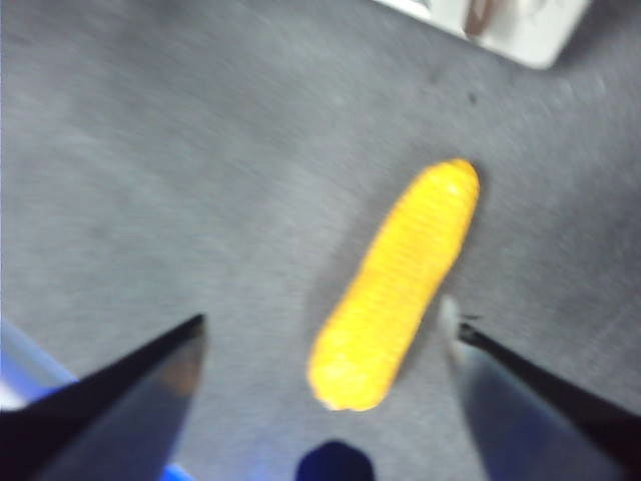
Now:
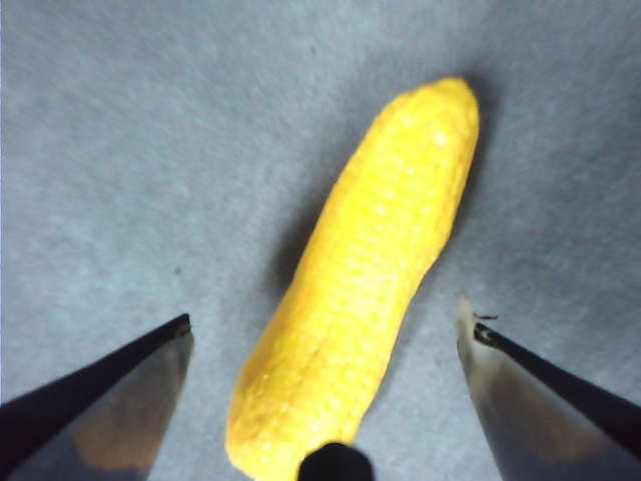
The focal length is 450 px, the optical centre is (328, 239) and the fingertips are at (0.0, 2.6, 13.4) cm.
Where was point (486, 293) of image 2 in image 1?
[484, 296]
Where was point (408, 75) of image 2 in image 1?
[435, 158]
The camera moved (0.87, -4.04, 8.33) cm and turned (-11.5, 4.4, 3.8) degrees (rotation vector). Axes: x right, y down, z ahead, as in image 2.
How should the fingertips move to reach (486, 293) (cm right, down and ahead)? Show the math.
Match in image 1: (484, 296)
Lens distortion: small
Without the rotation = (484, 296) rotated by (11.5, -4.4, -3.8) degrees = (446, 196)
Disparity in y = 196 - 293 = -97 px
Pixels from centre = 196 - 239 = -43 px
Depth = (focal length × move down - pixels from centre × move ahead) / disparity = (450 × (-4.04) - (-43) × 8.33) / (-97) = (-1818 - (-358.19)) / (-97) = -1459.81 / (-97) = 15.0 cm
Right of the camera = (x - centre x) × depth / focal length = (486 - 328) × 15.0 / 450 = 5.3 cm
Down from the camera = (y - centre y) × depth / focal length = (293 - 239) × 15.0 / 450 = 1.8 cm
From the fingertips = (right, down, depth) - fingertips = (5.3, 1.8, 15.0) - (0.0, 2.6, 13.4) = (5.3, -0.8, 1.6) cm
Would closing now pinch that exact spot? no
